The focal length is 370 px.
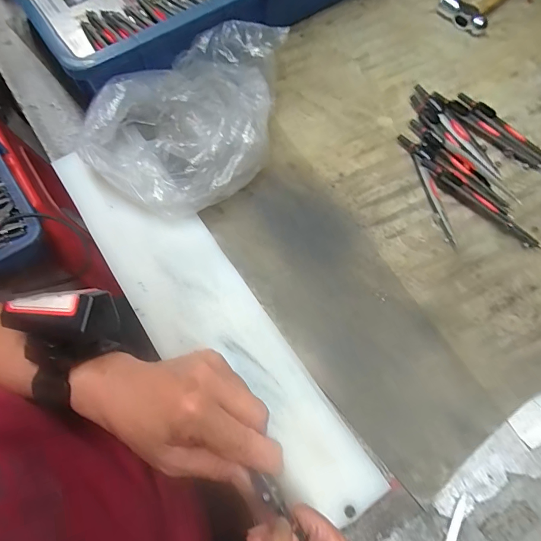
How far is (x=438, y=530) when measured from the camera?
276mm

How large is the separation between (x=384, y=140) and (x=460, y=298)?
0.178 m

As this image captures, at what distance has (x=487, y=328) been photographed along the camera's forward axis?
33.1 centimetres

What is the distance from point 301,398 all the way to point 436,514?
0.123 metres

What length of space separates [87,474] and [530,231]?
428mm

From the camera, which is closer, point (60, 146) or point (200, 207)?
point (200, 207)

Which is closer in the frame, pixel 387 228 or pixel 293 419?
pixel 293 419

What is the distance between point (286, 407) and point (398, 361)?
102 millimetres

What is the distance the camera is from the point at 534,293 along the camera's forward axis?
34.5cm

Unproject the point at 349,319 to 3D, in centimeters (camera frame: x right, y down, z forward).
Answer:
(6.7, 4.2, 32.4)

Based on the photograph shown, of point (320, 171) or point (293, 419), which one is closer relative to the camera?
point (293, 419)

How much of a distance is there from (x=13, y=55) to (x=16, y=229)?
0.216 meters

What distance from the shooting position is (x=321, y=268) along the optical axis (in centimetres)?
34.1

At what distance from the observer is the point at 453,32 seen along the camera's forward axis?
0.452m

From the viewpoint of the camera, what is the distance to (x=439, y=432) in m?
0.297

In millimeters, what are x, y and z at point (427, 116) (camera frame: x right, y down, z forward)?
(165, -163, 399)

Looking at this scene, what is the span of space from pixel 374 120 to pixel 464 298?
207mm

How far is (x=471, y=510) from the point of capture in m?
0.283

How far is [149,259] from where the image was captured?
0.323m

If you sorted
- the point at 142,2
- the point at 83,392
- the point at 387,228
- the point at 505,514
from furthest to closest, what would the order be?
1. the point at 142,2
2. the point at 387,228
3. the point at 505,514
4. the point at 83,392

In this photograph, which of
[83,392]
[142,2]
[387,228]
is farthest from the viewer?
[142,2]

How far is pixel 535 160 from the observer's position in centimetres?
39.0

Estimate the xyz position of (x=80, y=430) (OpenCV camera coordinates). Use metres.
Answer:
(-0.133, 0.111, 0.246)
